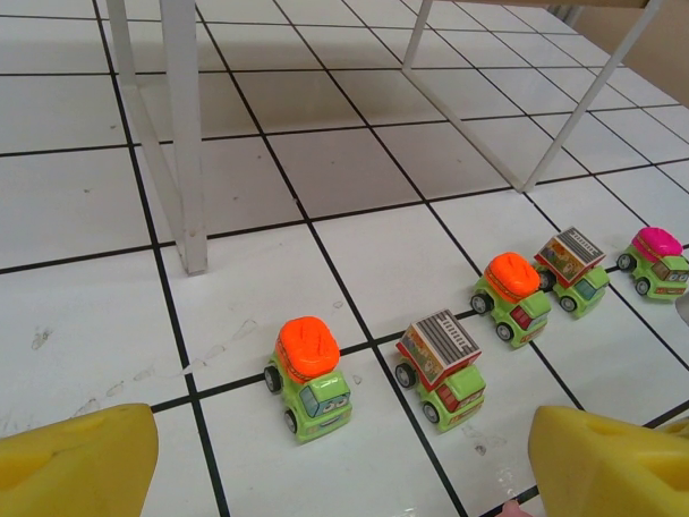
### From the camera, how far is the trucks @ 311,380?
It's 20.2 centimetres away.

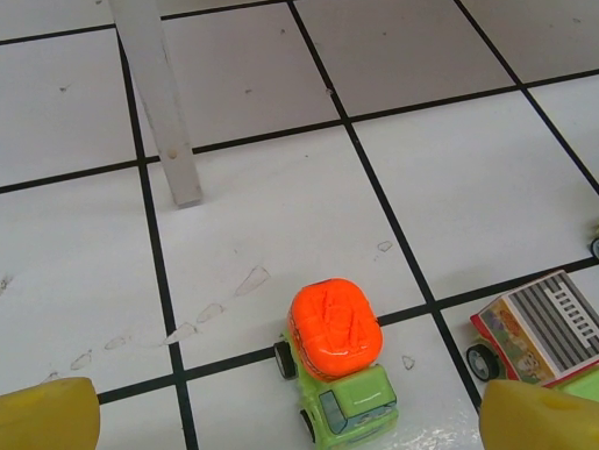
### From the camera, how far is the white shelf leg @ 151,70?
It's 13.6 centimetres away.

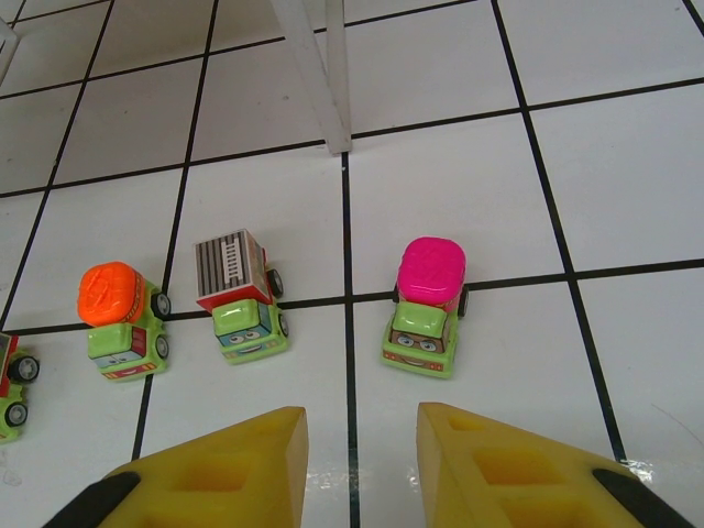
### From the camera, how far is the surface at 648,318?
It's 17.6 centimetres away.

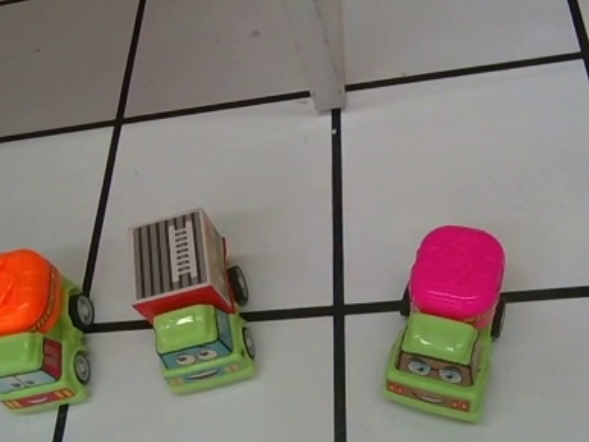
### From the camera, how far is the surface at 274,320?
It's 20.9 centimetres away.

